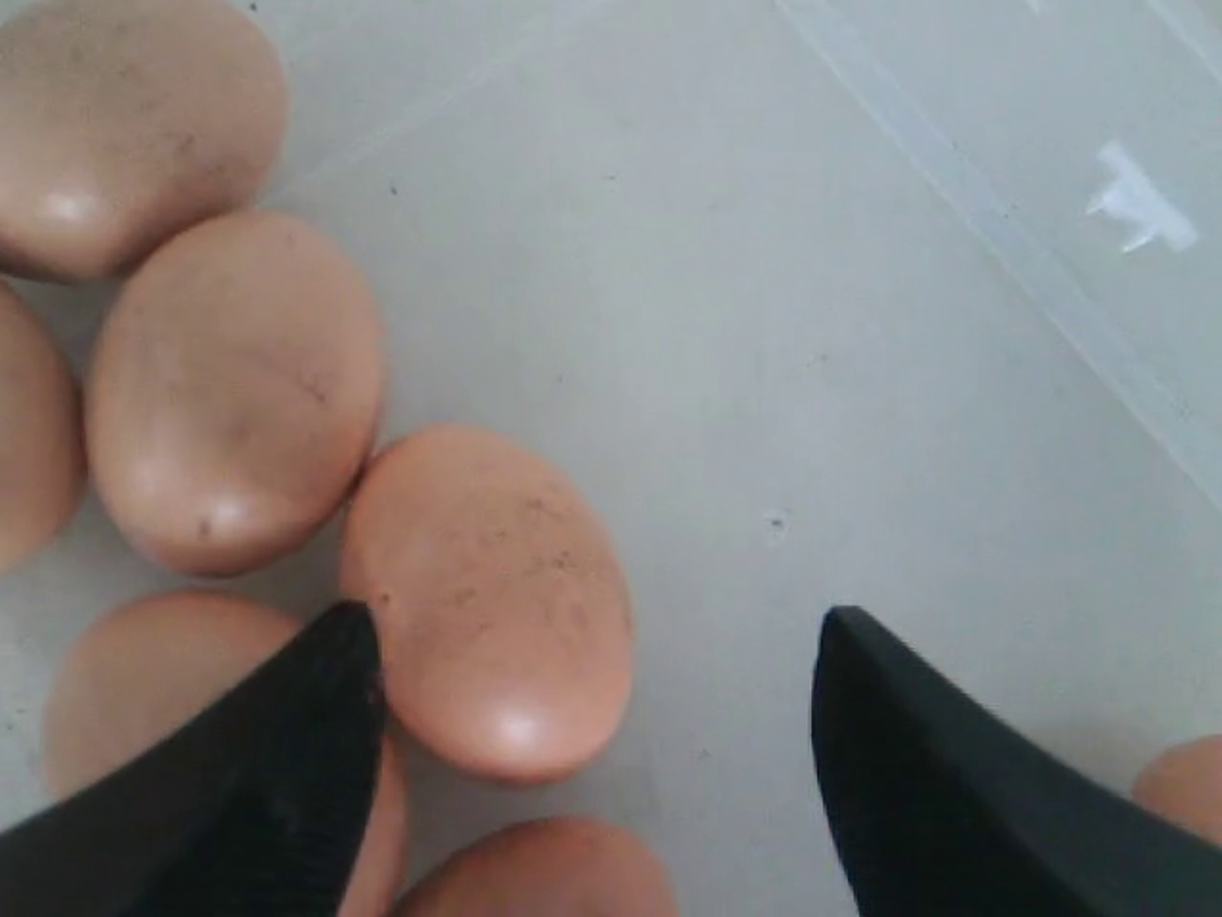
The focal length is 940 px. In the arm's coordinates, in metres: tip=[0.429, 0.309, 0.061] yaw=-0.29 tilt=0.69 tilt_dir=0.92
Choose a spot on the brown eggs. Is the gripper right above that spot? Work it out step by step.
Brown eggs: at (487, 604)
Spot straight below the gripper: (587, 670)
Error right in the picture ≈ -0.014 m
Error up in the picture ≈ 0.008 m
Picture right, in the arm's axes = (cos(yaw), sin(yaw)) = (cos(-0.29), sin(-0.29)) = (0.958, -0.286)
Picture up, in the arm's axes = (-sin(yaw), cos(yaw)) = (0.286, 0.958)
Move = error right * picture right + error up * picture up = -0.014 * (0.958, -0.286) + 0.008 * (0.286, 0.958) = (-0.011, 0.012) m
Goal = tip + move = (0.429, 0.309) + (-0.011, 0.012) = (0.418, 0.321) m
Distance to move = sqrt((-0.011)^2 + 0.012^2) = 0.016 m
Lined up (within 0.02 m)? 0.016 < 0.02, so yes
